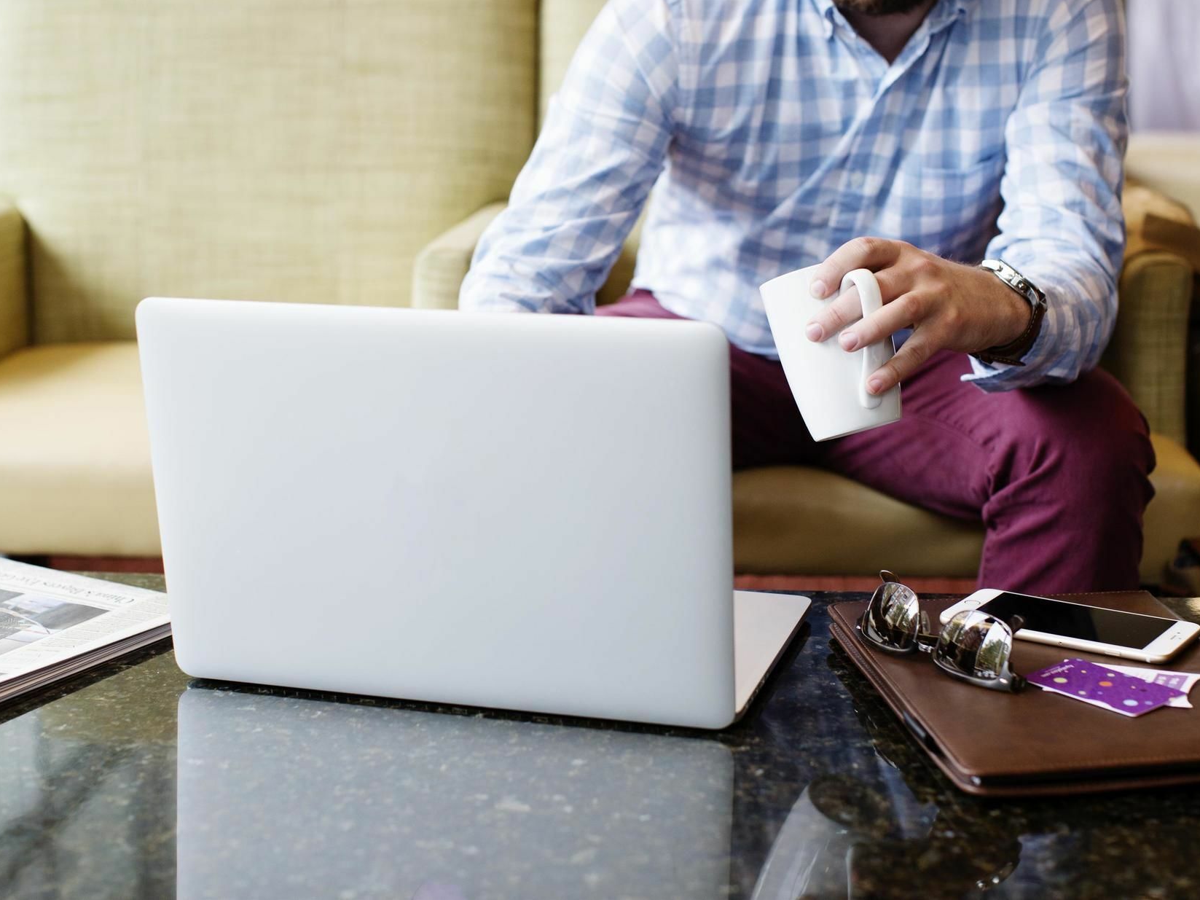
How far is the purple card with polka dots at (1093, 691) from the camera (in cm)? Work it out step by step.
Edges: (1025, 677), (1179, 693)
Actual size ≈ 8.5 cm
Size in pixels = √((1179 - 1025)² + (693 - 677)²) = 155 px
Focal length ≈ 1400 px
Depth = focal length · actual size / size in pixels = 1400 · 8.5 / 155 = 76.8 cm
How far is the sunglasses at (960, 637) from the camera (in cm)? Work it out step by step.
Edges: (860, 617), (1021, 685)
Actual size ≈ 10.0 cm
Size in pixels = √((1021 - 860)² + (685 - 617)²) = 175 px
Depth = focal length · actual size / size in pixels = 1400 · 10.0 / 175 = 80.0 cm
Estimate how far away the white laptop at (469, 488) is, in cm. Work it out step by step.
Edges: (166, 572), (807, 601)
Actual size ≈ 34.8 cm
Size in pixels = √((807 - 166)² + (601 - 572)²) = 642 px
Depth = focal length · actual size / size in pixels = 1400 · 34.8 / 642 = 75.9 cm
